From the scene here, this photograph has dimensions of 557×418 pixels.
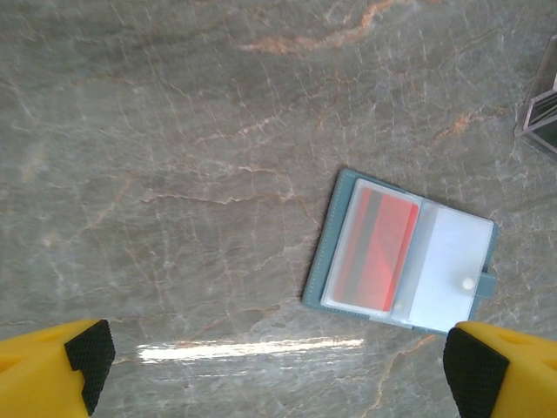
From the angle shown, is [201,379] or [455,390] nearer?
[455,390]

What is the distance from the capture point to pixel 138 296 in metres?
0.22

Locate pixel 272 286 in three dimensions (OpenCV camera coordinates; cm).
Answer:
(-0.1, 5.5, 24.3)

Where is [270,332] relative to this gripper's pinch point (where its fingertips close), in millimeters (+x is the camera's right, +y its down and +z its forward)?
(-4, 53, 151)

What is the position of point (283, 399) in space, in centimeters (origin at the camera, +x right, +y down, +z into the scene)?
(0.7, 14.0, 25.2)

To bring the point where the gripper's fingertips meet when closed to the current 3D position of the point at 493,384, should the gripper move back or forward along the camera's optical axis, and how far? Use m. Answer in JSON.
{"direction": "back", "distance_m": 0.019}

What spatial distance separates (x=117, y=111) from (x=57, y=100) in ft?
0.11

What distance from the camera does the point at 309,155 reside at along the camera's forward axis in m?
0.24

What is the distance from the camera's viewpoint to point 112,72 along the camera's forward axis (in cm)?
20.3

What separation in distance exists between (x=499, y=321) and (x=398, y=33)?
0.26 m

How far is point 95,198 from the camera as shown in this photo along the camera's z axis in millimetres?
206

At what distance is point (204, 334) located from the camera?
0.759 ft

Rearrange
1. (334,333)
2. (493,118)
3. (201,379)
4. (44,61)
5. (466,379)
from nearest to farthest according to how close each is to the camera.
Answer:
(466,379)
(44,61)
(201,379)
(334,333)
(493,118)

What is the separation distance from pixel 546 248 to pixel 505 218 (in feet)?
0.20

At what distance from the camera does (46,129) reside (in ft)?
0.64

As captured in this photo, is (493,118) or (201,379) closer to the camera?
(201,379)

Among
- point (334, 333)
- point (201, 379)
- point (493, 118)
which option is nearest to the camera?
point (201, 379)

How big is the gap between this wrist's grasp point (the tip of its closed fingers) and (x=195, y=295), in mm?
146

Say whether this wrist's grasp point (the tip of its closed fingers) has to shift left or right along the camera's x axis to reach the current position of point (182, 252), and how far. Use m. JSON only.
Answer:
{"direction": "left", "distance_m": 0.061}

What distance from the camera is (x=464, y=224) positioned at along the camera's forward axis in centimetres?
27.1

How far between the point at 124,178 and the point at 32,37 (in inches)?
3.55

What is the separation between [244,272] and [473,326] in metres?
0.17

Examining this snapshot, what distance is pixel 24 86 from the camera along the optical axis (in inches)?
7.51

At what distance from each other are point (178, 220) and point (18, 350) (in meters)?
0.15

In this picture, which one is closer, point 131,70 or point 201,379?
point 131,70

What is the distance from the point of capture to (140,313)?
0.22 m

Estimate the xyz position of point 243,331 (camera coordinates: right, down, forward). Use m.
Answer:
(-0.022, 0.085, 0.239)
